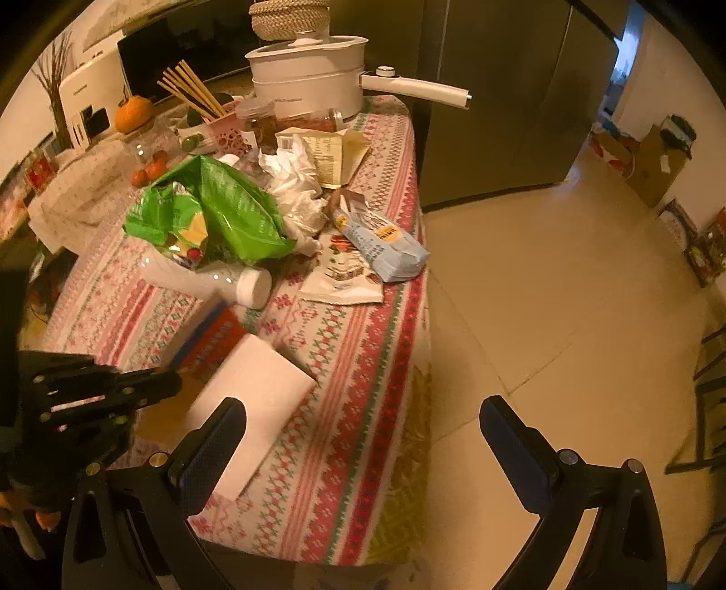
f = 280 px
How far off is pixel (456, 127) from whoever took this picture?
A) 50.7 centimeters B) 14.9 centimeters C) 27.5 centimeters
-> A) 50.7 centimeters
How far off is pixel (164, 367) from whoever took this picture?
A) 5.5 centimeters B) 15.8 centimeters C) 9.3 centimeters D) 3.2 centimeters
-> B) 15.8 centimeters
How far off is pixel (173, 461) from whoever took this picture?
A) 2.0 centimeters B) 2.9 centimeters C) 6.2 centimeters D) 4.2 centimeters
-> C) 6.2 centimeters
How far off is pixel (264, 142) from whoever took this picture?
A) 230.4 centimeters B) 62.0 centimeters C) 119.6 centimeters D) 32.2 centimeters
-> D) 32.2 centimeters
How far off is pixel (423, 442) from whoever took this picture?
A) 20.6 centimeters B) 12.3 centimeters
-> A) 20.6 centimeters
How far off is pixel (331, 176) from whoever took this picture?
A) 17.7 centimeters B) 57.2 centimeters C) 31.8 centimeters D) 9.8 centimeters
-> C) 31.8 centimeters
